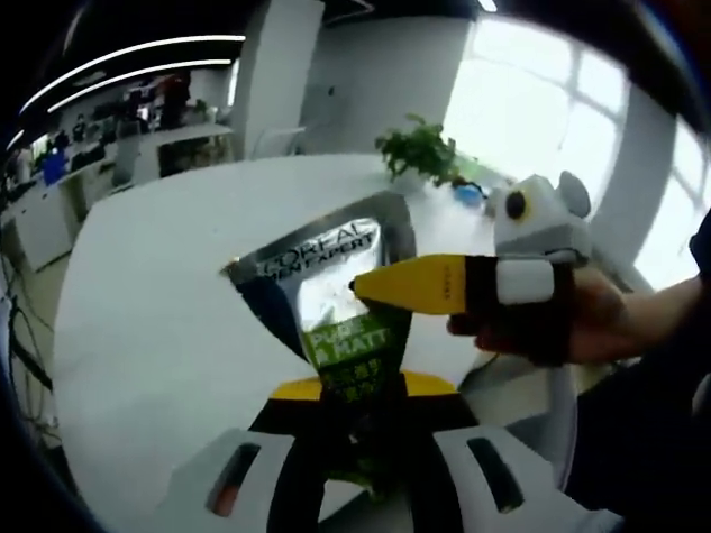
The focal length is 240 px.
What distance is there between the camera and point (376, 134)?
265.8 centimetres

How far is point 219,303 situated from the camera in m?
0.36

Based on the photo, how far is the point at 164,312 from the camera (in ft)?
1.01

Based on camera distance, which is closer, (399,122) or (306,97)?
(399,122)

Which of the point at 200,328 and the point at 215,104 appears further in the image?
the point at 215,104

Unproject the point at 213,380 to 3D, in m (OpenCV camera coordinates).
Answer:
(-0.193, 0.155, 0.255)

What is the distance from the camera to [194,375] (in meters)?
0.25

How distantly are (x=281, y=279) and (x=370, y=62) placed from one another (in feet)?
11.01

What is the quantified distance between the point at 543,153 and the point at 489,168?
0.61 metres

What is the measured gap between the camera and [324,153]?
130.85 inches

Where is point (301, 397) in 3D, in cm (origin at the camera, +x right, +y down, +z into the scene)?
(-2.2, 5.3, 8.4)

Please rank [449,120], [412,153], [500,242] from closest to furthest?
[500,242] → [412,153] → [449,120]

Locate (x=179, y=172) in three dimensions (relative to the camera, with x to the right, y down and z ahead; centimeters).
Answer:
(-244.4, -129.1, 244.1)

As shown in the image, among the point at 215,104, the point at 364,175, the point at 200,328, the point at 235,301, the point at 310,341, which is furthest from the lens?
the point at 215,104

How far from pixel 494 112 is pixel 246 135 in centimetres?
269.1

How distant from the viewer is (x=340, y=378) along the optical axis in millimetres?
96

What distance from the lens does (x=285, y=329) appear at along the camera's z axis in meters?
0.10

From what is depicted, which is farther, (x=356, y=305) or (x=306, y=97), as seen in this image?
(x=306, y=97)

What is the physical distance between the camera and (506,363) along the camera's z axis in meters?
0.29

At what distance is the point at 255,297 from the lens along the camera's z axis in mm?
103

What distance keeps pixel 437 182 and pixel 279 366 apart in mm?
1006

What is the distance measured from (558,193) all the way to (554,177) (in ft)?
7.66

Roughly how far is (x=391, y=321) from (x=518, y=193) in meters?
0.14
